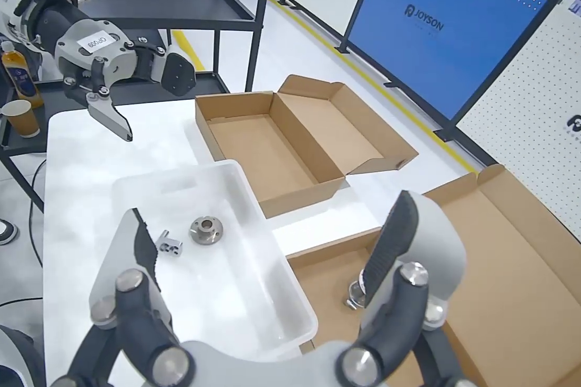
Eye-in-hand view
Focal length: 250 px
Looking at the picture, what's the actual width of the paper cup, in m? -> 0.069 metres
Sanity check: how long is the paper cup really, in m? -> 0.114 metres
